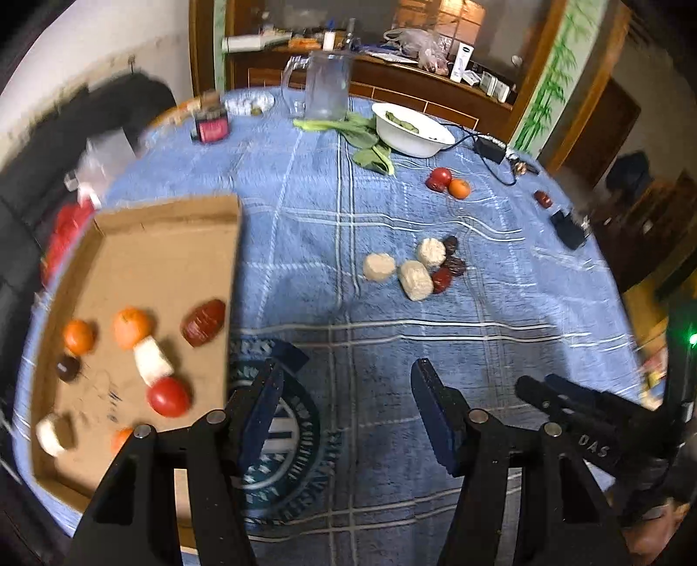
larger camera distance the orange located at (460, 188) or the shallow cardboard box located at (166, 244):
the orange
farther of the dark red date located at (204, 322) and the red tomato located at (168, 396):
the dark red date
Distance (the shallow cardboard box located at (166, 244), the dark red date located at (204, 322)):
12.9 cm
point-to-point distance the orange located at (460, 188)–the point at (506, 141):
76.8 cm
the red jar located at (211, 126) distance from viewpoint:
33.7 cm
the point at (206, 382)/the point at (456, 298) farther from lens:
the point at (456, 298)
direct distance the red jar located at (211, 126)–the red tomato located at (168, 396):
40.8 cm
camera proximity the point at (506, 141) vs the point at (197, 239):
the point at (197, 239)
